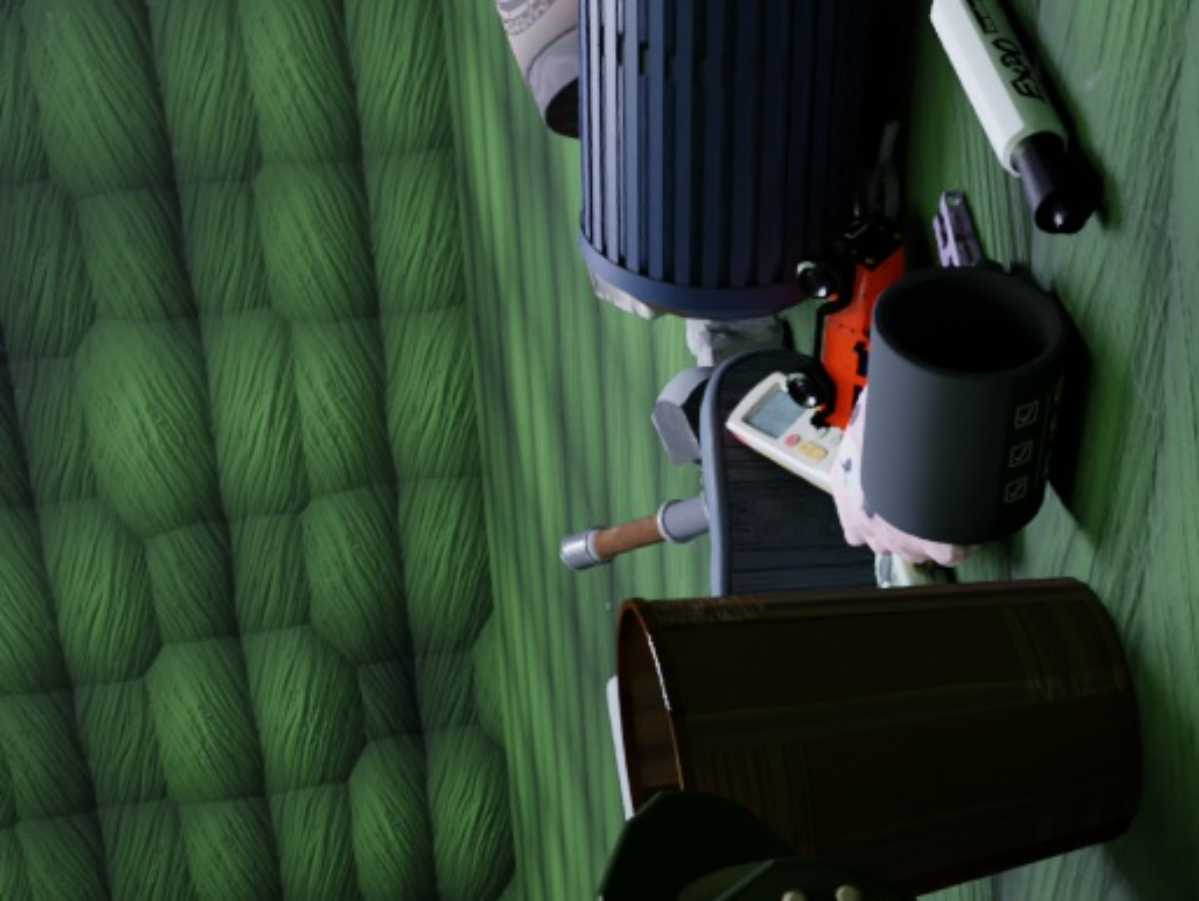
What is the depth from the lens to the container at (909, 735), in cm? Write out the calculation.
Edges: (619, 755), (1140, 729)
Real span across the view ≈ 19.2 cm
Span in pixels = sqrt((1140 - 619)^2 + (755 - 729)^2) = 522 px
Focal length ≈ 2140 px
Depth = focal length * real span / span in pixels = 2140 * 19.2 / 522 = 78.7 cm
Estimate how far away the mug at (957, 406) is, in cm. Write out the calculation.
Edges: (973, 265), (973, 547)
Real span across the view ≈ 10.6 cm
Span in pixels = 547 - 265 = 282 px
Depth = focal length * real span / span in pixels = 2140 * 10.6 / 282 = 80.4 cm
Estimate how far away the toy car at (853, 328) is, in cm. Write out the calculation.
Edges: (889, 219), (814, 423)
Real span across the view ≈ 9.5 cm
Span in pixels = sqrt((889 - 814)^2 + (423 - 219)^2) = 217 px
Depth = focal length * real span / span in pixels = 2140 * 9.5 / 217 = 93.7 cm
